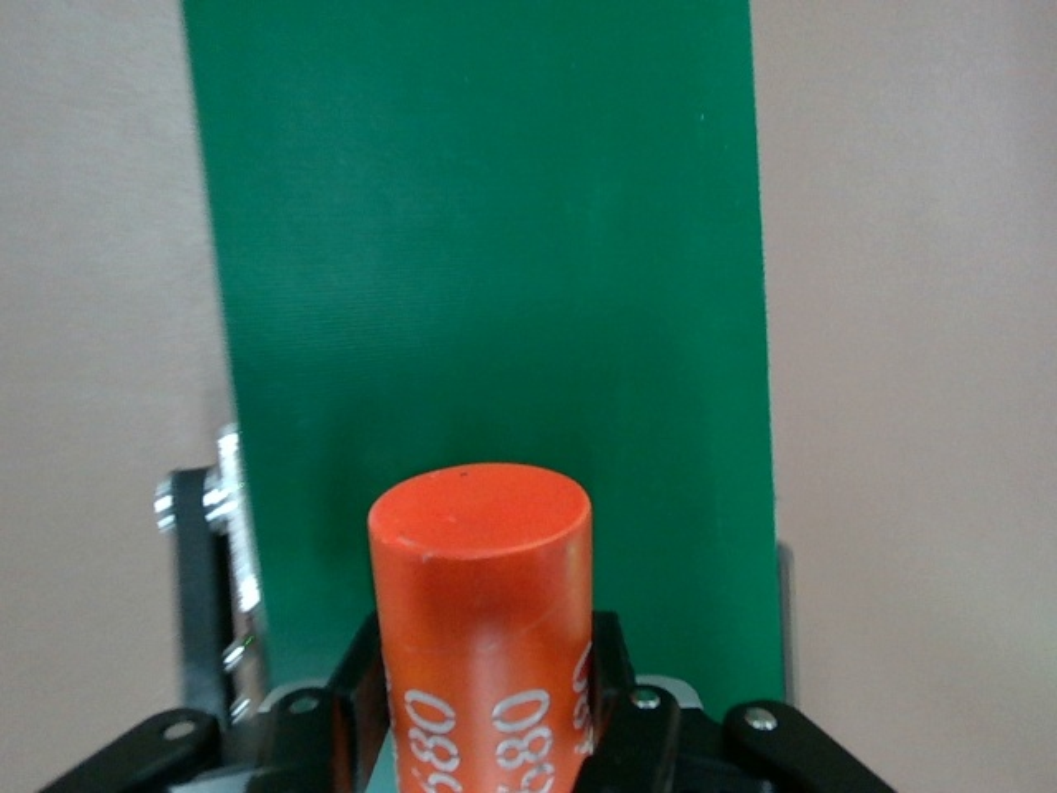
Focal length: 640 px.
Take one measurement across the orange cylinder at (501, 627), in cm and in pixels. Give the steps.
Actual span ≈ 4.2 cm
Edge pixels: (380, 627), (590, 627)
Span in the image = 590 − 380 = 210 px
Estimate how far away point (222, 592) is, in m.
0.181
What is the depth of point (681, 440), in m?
0.182
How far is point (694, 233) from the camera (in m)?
0.178
